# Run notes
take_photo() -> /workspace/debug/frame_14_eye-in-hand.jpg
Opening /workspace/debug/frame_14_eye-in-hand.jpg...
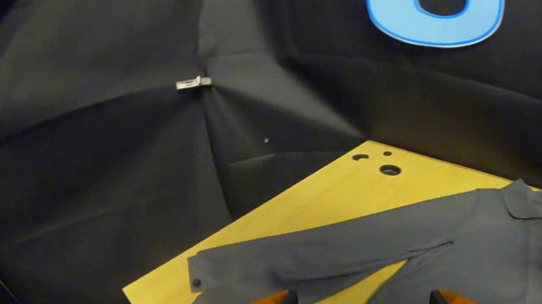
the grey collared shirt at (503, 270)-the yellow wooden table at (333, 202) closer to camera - the grey collared shirt
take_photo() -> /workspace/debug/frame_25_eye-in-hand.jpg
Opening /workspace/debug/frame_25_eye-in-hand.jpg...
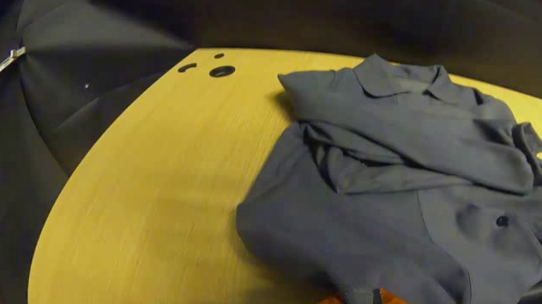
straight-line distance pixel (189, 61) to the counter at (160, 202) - 17.3 in
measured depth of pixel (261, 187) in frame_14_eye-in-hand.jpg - 34.7 in
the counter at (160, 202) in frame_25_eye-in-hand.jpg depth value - 11.8 in
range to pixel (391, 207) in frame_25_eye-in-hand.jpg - 9.9 in
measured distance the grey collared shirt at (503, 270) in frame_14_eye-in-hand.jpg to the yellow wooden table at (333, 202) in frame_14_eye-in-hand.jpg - 13.9 in
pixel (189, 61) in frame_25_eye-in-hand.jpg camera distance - 24.1 in
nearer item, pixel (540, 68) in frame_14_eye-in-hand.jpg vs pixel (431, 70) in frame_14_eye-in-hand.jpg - pixel (540, 68) in frame_14_eye-in-hand.jpg
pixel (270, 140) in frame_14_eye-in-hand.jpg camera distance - 33.3 in
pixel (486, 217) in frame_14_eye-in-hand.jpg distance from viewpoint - 14.8 in
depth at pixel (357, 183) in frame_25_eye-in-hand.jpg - 10.9 in
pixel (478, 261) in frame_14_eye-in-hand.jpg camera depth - 11.5 in
